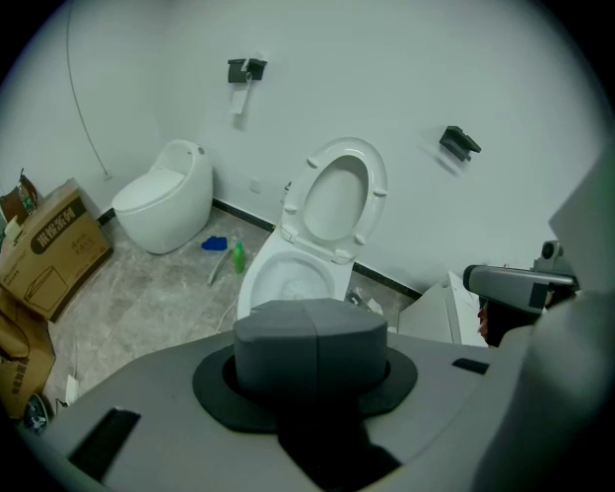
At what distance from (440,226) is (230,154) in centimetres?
143.9

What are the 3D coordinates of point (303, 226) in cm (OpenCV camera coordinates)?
(-1.7, -7.8, 58.4)

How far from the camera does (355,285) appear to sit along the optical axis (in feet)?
3.530

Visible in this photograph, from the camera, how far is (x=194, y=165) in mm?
667

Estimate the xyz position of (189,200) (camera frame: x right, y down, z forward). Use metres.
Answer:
(-0.699, -0.274, 0.730)

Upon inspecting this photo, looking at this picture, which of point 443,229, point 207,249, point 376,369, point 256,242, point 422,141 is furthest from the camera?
point 256,242

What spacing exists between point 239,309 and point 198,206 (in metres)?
0.804

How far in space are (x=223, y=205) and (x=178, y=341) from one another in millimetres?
1045

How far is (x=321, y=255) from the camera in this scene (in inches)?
24.24

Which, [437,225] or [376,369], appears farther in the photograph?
[437,225]

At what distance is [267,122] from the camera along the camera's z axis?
2.271 ft

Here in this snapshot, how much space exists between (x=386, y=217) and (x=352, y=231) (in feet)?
1.453

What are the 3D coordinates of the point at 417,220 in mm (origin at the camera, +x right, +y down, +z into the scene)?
(660, -156, 778)

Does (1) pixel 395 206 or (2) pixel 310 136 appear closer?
(2) pixel 310 136

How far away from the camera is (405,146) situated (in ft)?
1.902

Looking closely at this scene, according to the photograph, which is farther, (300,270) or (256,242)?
(256,242)

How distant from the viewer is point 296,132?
2.281 feet

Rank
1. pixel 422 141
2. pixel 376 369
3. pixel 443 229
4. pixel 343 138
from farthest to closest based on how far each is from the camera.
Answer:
pixel 443 229 → pixel 422 141 → pixel 343 138 → pixel 376 369

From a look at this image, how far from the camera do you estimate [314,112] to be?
609 millimetres

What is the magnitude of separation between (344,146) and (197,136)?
3.720 feet

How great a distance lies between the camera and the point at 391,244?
927 mm

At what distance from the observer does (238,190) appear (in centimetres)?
103.3

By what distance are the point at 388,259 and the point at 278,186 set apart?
921 mm
